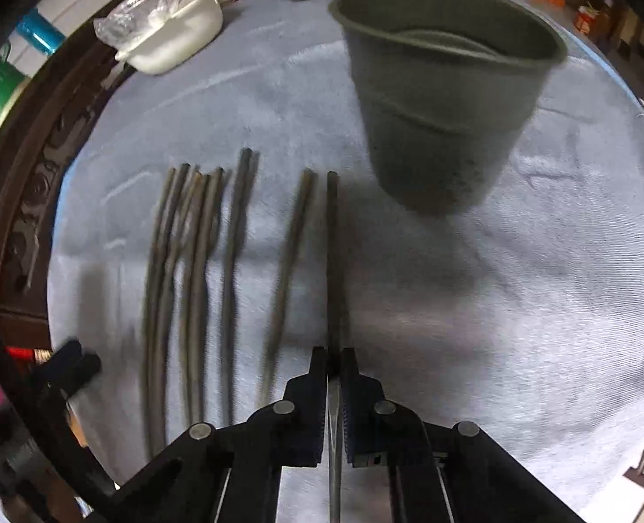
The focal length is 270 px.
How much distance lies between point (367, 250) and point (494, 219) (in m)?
0.069

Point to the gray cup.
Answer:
[445,104]

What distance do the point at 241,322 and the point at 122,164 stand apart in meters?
0.245

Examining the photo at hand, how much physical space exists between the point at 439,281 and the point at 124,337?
0.702 feet

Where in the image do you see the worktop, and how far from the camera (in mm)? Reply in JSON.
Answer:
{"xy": [523, 303], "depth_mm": 102}

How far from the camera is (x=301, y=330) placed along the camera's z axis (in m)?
0.127

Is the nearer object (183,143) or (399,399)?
(399,399)

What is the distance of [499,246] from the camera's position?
0.369 ft

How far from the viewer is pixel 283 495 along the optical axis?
10.6 cm

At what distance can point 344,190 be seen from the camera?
14.2 cm

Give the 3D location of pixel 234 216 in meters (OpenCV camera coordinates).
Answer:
(-0.053, -0.027, 0.156)

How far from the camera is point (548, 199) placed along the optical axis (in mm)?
110

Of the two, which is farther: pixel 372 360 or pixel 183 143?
pixel 183 143

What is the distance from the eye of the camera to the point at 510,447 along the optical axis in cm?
8.4

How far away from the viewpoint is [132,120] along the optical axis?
0.836 feet

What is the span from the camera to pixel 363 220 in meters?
0.135

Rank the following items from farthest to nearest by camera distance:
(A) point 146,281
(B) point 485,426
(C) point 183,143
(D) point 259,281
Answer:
(C) point 183,143 → (A) point 146,281 → (D) point 259,281 → (B) point 485,426

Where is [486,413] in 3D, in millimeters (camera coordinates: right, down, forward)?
(77, 70, 94)

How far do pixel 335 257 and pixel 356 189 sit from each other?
3.9cm
